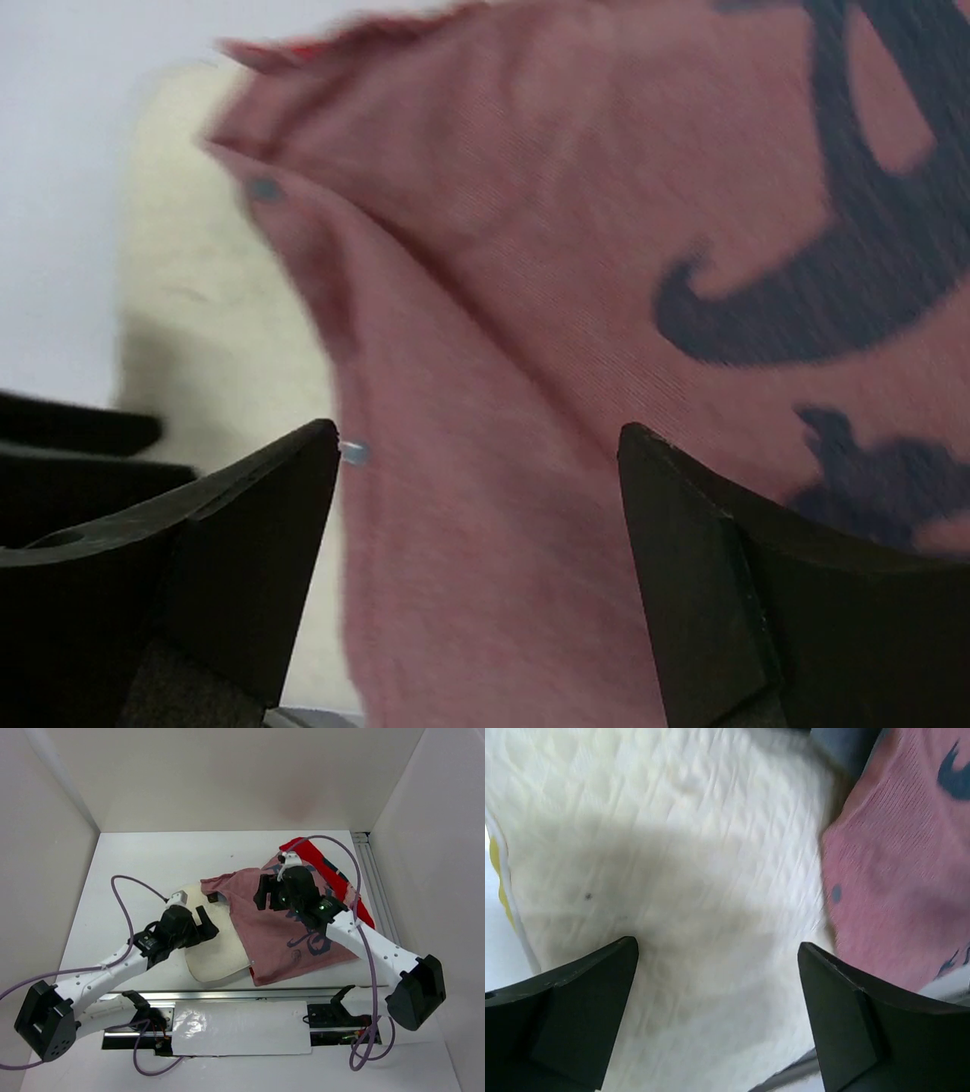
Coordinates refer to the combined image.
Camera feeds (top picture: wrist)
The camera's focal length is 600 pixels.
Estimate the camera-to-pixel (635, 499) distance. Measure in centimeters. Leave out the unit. 13.1
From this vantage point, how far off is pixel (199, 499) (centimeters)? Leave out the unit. 9.3
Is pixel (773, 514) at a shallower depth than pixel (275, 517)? Yes
